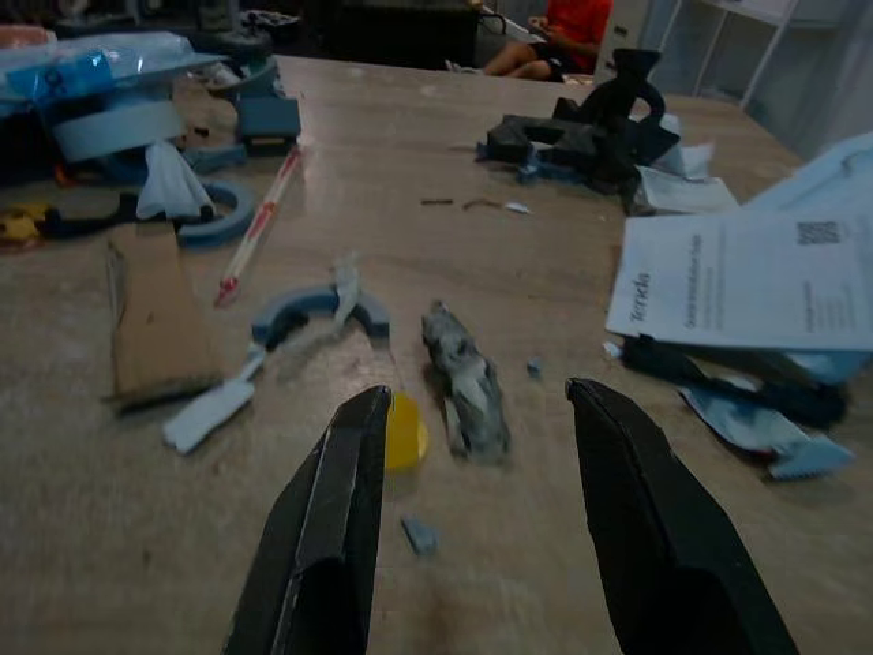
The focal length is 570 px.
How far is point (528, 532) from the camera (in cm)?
20.8
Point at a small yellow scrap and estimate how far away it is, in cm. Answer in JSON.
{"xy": [404, 429], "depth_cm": 22.7}
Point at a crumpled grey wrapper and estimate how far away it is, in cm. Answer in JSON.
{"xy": [463, 375], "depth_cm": 24.6}
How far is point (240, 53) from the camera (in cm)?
56.4
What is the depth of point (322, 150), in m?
0.464
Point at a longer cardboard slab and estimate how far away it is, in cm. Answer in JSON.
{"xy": [154, 313], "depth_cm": 27.9}
